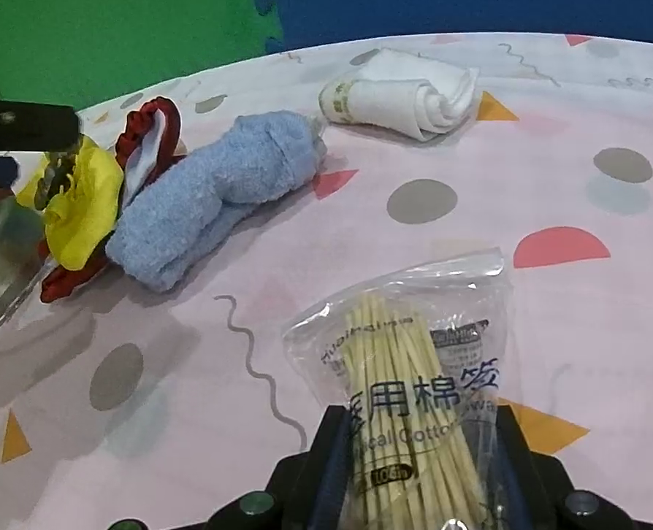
Input: What's the distance between the surface at x=182, y=92 and the surface at x=474, y=438? Give it in m. Reply in plain English.
Output: Straight-line distance, the surface at x=182, y=92 to the surface at x=474, y=438: 0.426 metres.
Input: Does the camera see the surface at x=282, y=425 at a greater distance than the surface at x=499, y=455? Return a boolean.
Output: true
Input: Guess how far the surface at x=474, y=438 is from the lens. Give it in m. Use a full sentence.
Output: The range from the camera to the surface at x=474, y=438 is 0.101 metres.
